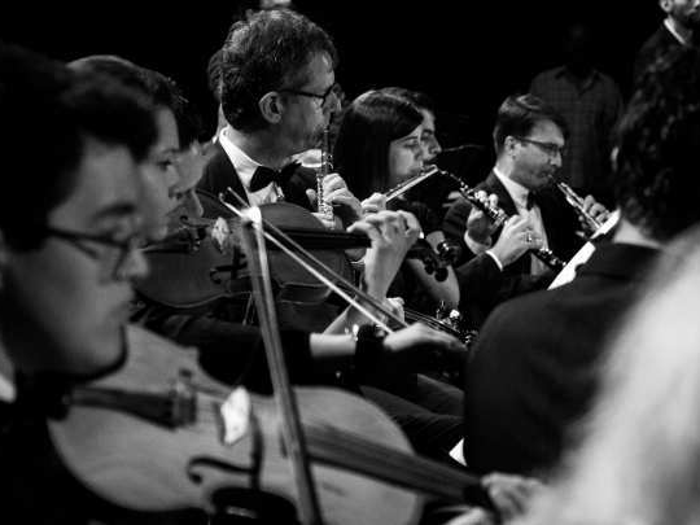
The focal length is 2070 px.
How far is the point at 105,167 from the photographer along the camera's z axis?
2.44 metres

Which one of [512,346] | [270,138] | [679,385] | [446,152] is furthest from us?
[446,152]

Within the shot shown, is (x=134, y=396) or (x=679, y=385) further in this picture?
(x=134, y=396)

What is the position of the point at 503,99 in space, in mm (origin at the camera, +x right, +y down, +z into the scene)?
(1017, -1081, 13727)

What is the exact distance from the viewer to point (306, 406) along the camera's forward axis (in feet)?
8.91

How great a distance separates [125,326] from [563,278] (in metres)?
2.44

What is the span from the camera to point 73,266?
2351 mm

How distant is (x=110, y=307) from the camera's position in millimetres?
2428

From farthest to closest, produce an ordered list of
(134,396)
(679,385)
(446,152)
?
(446,152), (134,396), (679,385)

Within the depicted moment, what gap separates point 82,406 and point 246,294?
2016 mm

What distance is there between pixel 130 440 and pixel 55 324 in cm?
16

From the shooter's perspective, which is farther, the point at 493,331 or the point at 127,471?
the point at 493,331

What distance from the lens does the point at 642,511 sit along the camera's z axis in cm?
171

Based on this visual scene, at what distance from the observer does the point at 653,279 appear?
2.69 metres

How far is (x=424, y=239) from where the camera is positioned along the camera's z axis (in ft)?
22.1

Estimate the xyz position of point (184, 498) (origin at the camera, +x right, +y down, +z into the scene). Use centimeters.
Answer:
(-20, 28, 248)

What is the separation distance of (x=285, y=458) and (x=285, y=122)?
124 inches

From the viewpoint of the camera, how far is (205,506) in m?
2.53

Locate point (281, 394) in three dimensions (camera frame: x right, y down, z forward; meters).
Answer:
(-0.08, 0.15, 2.37)

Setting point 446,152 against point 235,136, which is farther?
point 446,152

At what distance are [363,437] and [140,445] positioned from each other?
1.18 feet

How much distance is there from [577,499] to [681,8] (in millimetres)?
9467

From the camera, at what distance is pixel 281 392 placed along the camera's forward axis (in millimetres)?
2388
